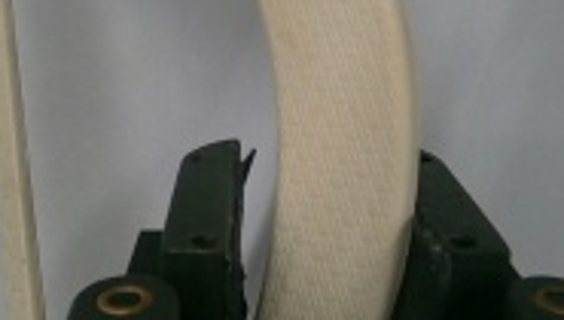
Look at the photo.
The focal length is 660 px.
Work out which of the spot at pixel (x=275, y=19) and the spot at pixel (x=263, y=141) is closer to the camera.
The spot at pixel (x=275, y=19).
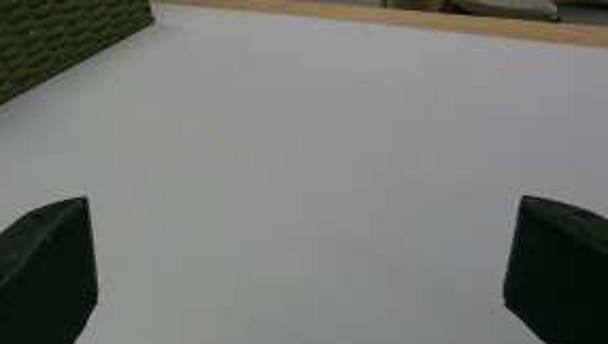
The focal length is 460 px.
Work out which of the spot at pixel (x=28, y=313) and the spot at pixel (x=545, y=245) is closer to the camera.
The spot at pixel (x=28, y=313).
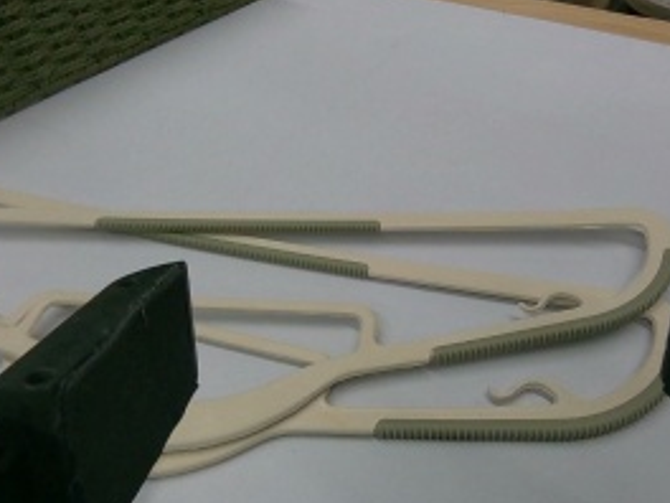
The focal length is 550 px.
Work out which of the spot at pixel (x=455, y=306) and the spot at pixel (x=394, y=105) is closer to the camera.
The spot at pixel (x=455, y=306).
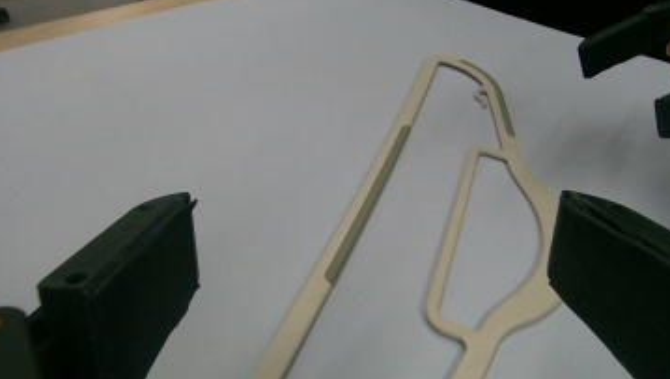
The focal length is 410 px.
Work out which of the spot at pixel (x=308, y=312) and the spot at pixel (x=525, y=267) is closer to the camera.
The spot at pixel (x=308, y=312).
